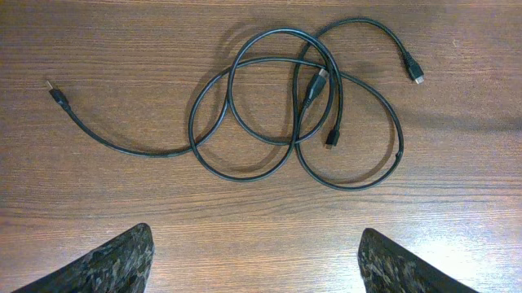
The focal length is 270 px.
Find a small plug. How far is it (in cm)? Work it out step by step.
Pixel: (413, 68)
Edge pixels: (405, 52), (420, 82)
Size in the image = sqrt((420 - 405)**2 + (82 - 52)**2) = 34 px
True size ~ 4.5 cm
Distance from the camera = focal length * true size / size in the image = 270 * 4.5 / 34 = 35.7 cm
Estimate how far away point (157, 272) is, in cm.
33.3
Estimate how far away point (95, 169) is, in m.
0.328
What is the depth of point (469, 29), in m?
0.371
